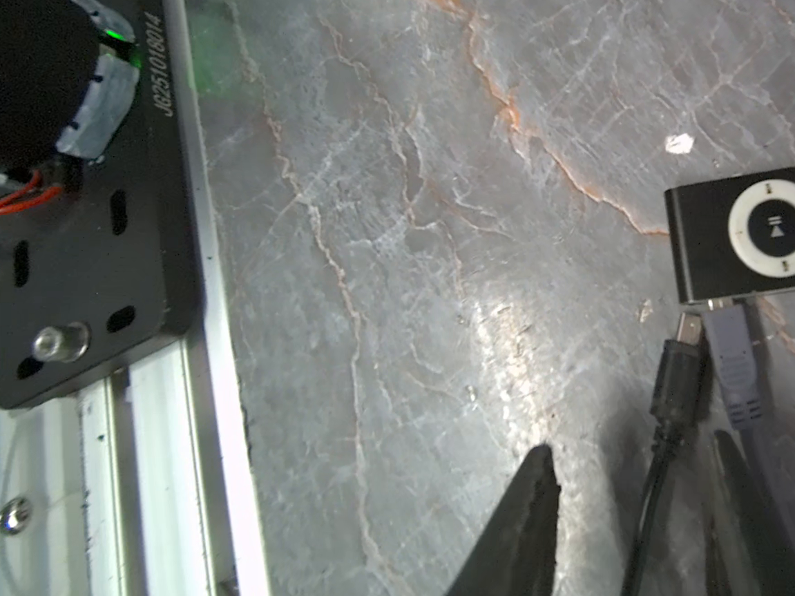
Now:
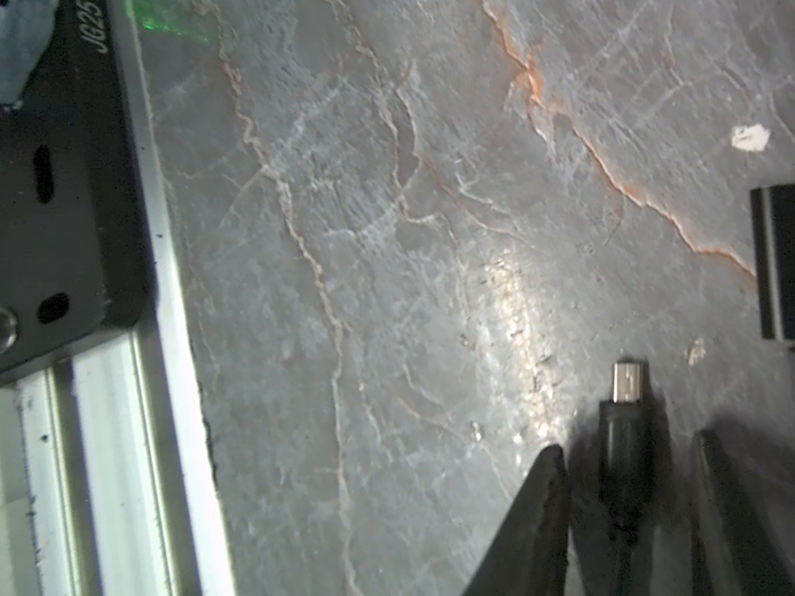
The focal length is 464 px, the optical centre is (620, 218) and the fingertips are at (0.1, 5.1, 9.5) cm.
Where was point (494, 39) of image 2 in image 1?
[481, 84]
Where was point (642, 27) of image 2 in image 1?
[595, 68]
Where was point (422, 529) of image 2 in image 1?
[426, 481]
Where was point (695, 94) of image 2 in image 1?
[636, 114]
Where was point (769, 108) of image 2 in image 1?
[692, 121]
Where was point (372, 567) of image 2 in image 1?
[384, 519]
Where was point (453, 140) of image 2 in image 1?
[450, 163]
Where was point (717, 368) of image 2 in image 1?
[662, 322]
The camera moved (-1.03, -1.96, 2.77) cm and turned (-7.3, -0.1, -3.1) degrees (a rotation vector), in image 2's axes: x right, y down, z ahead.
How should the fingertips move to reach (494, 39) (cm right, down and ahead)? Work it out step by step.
Same point in image 1: (481, 84)
Lens distortion: small
Corrected for the turn = (481, 84) rotated by (7.3, 0.1, 3.1) degrees = (485, 9)
Parallax in y = 9 - 39 = -30 px
Pixels from centre = 9 - 218 = -209 px
Depth = (focal length * move down - pixels from centre * move ahead) / parallax = (464 * (-1.96) - (-209) * 2.77) / (-30) = (-909.44 - (-578.93)) / (-30) = -330.51 / (-30) = 11.0 cm
Right of the camera ≈ -3.0 cm
Down from the camera ≈ -4.0 cm
Offset = (right, down, depth) - fingertips = (-3.0, -4.0, 11.0) - (0.1, 5.1, 9.5) = (-3.1, -9.1, 1.5) cm
If I closed now, would that point be between the fingertips? no
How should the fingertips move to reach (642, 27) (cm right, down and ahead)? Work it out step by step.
Same point in image 1: (595, 68)
Lens distortion: small
Corrected for the turn = (595, 68) rotated by (7.3, 0.1, 3.1) degrees = (605, -2)
Parallax in x = 605 - 642 = -37 px
Pixels from centre = 605 - 620 = -15 px
Depth = (focal length * move right - pixels from centre * move ahead) / parallax = (464 * (-1.03) - (-15) * 2.77) / (-37) = (-477.92 - (-41.55)) / (-37) = -436.37 / (-37) = 11.8 cm
Right of the camera ≈ 0.6 cm
Down from the camera ≈ -4.5 cm
Offset = (right, down, depth) - fingertips = (0.6, -4.5, 11.8) - (0.1, 5.1, 9.5) = (0.5, -9.6, 2.3) cm
If I closed now, would that point be between the fingertips? no
